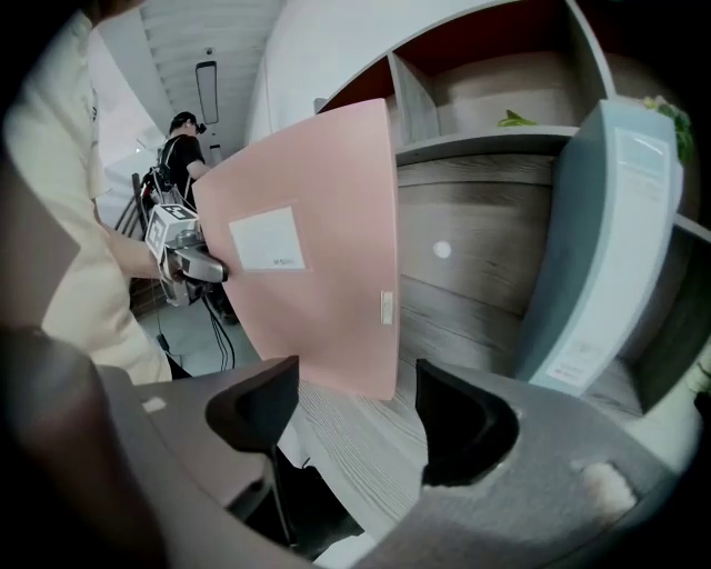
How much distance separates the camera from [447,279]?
0.425m

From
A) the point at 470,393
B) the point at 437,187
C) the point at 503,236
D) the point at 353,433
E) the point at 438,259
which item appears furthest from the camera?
the point at 438,259

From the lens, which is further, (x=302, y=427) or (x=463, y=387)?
(x=302, y=427)

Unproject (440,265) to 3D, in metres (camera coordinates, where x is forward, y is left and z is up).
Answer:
(0.429, -0.232, 0.035)

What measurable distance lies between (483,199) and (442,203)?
0.322ft

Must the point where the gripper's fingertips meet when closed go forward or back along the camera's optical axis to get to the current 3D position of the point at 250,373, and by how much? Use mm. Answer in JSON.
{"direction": "back", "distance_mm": 48}

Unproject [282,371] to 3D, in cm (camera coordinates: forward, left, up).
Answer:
(7.2, 3.5, -4.6)

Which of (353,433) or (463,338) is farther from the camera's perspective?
(463,338)

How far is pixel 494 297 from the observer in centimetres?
32.8

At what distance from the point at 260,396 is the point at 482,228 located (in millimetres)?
432

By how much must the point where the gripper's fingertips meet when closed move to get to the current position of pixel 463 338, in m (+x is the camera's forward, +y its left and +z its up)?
(0.179, -0.219, -0.066)

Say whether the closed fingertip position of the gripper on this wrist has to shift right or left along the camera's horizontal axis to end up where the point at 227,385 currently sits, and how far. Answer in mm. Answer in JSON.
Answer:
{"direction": "left", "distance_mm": 39}

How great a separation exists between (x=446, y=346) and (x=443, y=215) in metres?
0.299

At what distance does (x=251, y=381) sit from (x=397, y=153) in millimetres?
363

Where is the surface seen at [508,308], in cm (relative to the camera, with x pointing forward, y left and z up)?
(30.6, -35.3, -7.1)

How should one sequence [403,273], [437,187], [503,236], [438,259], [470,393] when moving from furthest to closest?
[403,273], [438,259], [437,187], [503,236], [470,393]

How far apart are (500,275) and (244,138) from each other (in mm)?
3626

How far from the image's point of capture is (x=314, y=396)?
0.738 ft

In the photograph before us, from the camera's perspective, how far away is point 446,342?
287 millimetres

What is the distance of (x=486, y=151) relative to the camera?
21.2cm

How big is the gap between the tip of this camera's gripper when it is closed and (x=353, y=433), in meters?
0.160

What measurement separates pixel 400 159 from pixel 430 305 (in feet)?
1.129

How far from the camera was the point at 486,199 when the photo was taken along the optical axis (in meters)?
0.277

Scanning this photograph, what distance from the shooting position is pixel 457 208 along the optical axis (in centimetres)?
33.5

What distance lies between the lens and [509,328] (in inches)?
10.76

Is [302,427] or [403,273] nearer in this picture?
[302,427]

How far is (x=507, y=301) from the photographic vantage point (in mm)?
306
